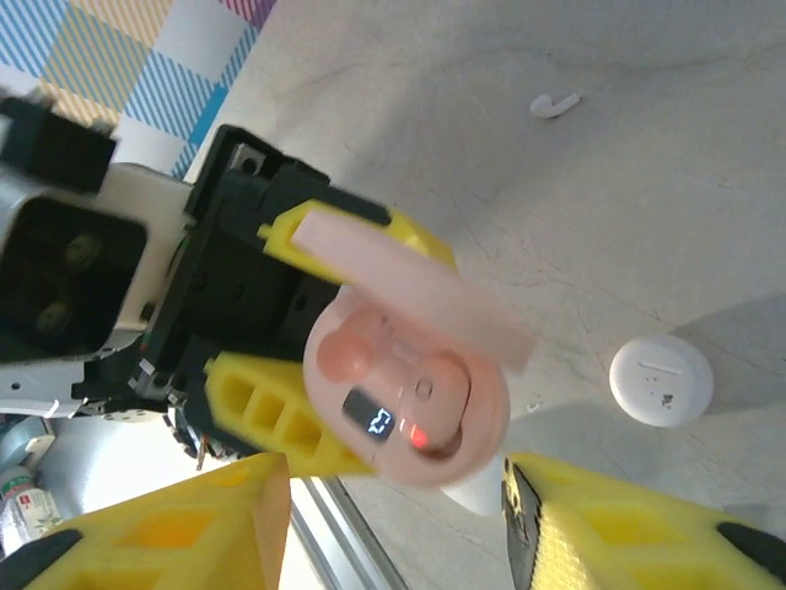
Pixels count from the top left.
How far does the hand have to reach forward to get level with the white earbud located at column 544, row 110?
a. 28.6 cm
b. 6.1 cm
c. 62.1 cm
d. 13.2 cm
a.
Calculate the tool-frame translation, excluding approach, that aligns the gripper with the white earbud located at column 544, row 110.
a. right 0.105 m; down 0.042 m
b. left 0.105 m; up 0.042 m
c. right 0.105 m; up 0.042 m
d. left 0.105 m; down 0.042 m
c.
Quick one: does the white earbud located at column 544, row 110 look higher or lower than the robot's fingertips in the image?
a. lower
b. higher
b.
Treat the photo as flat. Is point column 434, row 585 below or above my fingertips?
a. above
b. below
b.
